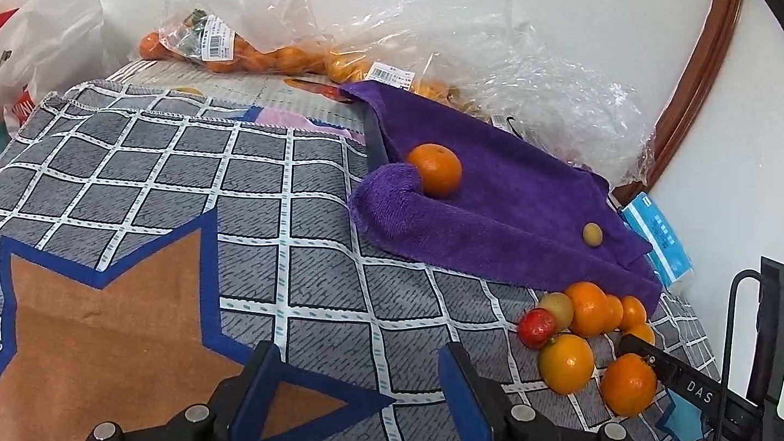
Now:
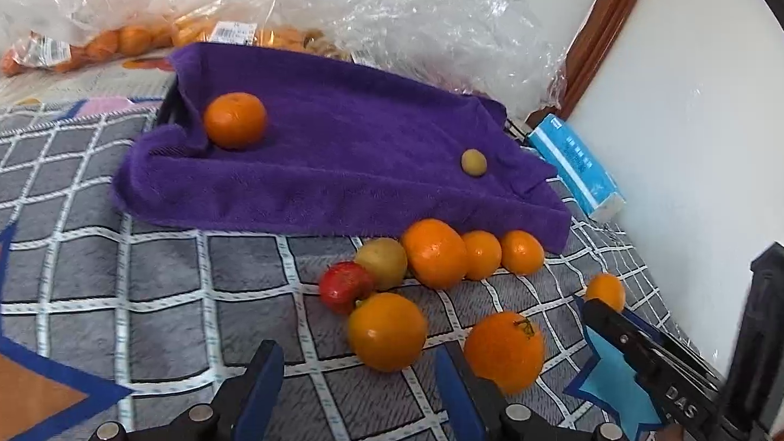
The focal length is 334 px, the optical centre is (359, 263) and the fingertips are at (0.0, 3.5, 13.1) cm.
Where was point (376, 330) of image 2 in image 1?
[573, 360]
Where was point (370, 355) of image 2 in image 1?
[560, 380]
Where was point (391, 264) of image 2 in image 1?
[567, 314]
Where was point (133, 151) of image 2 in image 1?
[374, 179]
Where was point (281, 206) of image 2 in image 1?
[496, 256]
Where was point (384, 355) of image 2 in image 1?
[569, 380]
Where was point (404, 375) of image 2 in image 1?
[569, 398]
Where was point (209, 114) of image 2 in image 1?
[414, 158]
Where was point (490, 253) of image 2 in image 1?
[617, 312]
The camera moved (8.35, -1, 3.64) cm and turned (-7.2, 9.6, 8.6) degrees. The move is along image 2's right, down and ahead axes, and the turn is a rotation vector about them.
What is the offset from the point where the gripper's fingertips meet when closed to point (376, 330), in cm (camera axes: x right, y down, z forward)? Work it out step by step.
Same point in image 1: (573, 360)
Lens distortion: too large to triangulate
Estimated depth ≈ 12.9 cm
Right of the camera = (x - centre x) * depth / focal length = (376 - 359) * 12.9 / 334 = 0.7 cm
Down from the camera = (y - centre y) * depth / focal length = (330 - 263) * 12.9 / 334 = 2.6 cm
From the fingertips = (right, down, depth) - fingertips = (0.7, 2.6, 12.9) - (0.0, 3.5, 13.1) = (0.7, -0.9, -0.2) cm
If I closed now, would that point be between the fingertips? yes
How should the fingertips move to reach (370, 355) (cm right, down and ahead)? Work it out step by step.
Same point in image 1: (560, 380)
Lens distortion: too large to triangulate
Estimated depth ≈ 13.0 cm
Right of the camera = (x - centre x) * depth / focal length = (370 - 359) * 13.0 / 334 = 0.4 cm
Down from the camera = (y - centre y) * depth / focal length = (355 - 263) * 13.0 / 334 = 3.6 cm
From the fingertips = (right, down, depth) - fingertips = (0.4, 3.6, 13.0) - (0.0, 3.5, 13.1) = (0.4, 0.1, -0.1) cm
If I closed now, would that point be between the fingertips? yes
